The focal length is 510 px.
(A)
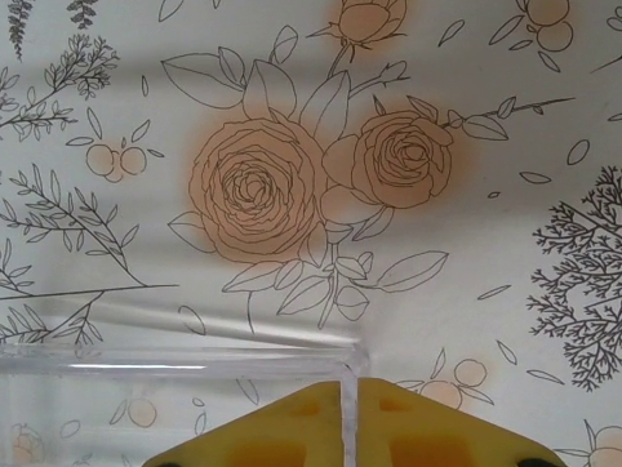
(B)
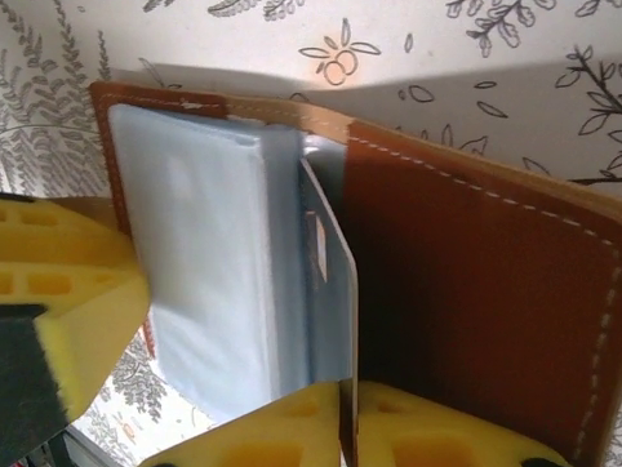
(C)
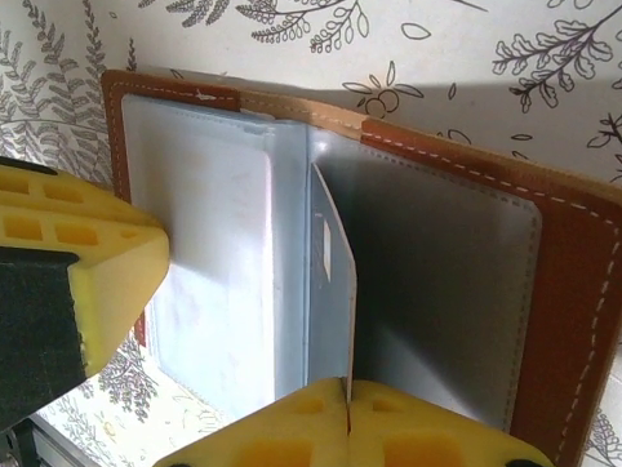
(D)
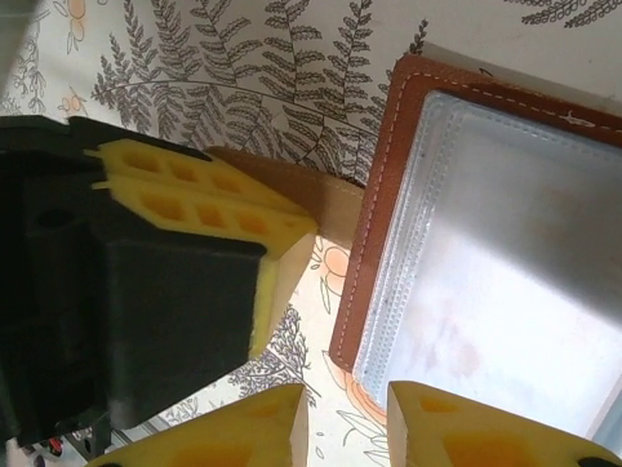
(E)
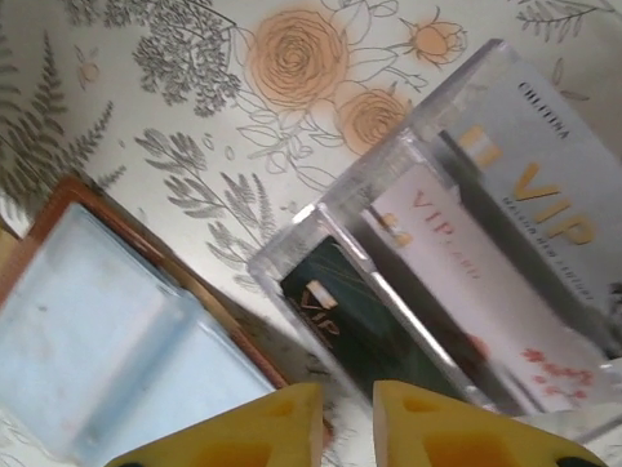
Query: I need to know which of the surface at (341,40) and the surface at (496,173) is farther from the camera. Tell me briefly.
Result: Probably the surface at (341,40).
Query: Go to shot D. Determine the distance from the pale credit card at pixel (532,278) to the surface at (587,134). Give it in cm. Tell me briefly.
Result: Estimated: 3.4 cm.
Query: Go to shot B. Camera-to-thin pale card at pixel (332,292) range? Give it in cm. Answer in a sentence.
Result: I'd say 10.2 cm.
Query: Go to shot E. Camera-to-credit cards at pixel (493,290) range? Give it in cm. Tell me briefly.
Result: Around 14.3 cm.
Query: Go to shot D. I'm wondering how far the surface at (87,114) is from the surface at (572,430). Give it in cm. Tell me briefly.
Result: 22.3 cm
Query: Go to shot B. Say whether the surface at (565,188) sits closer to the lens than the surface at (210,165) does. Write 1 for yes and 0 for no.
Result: 1
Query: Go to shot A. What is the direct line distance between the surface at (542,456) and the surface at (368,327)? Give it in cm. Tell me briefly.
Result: Roughly 7.9 cm in a straight line.
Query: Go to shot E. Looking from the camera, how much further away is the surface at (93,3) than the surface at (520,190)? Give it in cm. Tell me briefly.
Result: by 7.8 cm
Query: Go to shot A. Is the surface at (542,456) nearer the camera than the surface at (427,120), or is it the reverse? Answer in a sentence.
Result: That would be the surface at (542,456).
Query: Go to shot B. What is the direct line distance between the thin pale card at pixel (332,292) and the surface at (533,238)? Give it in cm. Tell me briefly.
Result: Around 4.0 cm.
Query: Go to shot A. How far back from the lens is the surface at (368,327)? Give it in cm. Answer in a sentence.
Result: Its depth is about 14.1 cm.
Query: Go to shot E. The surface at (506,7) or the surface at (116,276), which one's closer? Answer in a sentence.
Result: The surface at (506,7) is the nearer one.
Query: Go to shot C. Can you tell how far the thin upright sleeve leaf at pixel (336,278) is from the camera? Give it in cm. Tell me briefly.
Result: Roughly 11.8 cm.
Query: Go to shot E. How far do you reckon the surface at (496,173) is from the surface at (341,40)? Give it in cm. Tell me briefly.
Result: Just about 9.0 cm.
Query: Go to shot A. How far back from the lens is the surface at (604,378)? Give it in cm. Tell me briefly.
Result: 13.0 cm or so.
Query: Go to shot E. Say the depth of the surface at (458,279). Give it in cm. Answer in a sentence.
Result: That's 15.0 cm.
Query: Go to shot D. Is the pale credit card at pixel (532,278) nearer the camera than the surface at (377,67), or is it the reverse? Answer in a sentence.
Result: That's the pale credit card at pixel (532,278).
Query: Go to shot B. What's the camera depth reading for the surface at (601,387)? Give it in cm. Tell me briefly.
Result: Somewhere near 7.8 cm.
